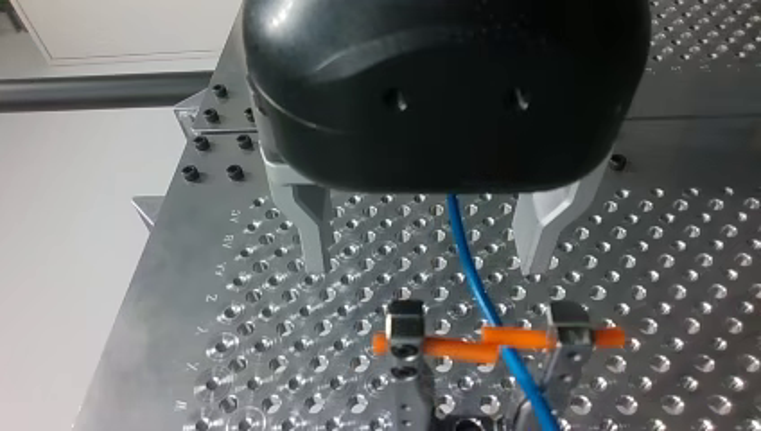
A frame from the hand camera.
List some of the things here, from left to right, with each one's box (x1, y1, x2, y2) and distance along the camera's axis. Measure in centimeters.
- black screw: [181, 165, 199, 181], 35.2 cm
- black screw: [226, 165, 244, 181], 35.0 cm
- orange plastic clip: [373, 332, 499, 363], 8.6 cm
- black screw: [391, 345, 418, 359], 8.4 cm
- black screw: [391, 366, 418, 381], 9.0 cm
- orange plastic clip: [481, 327, 625, 348], 8.3 cm
- metal clamp post: [513, 302, 594, 431], 8.1 cm
- black screw: [608, 154, 628, 172], 33.4 cm

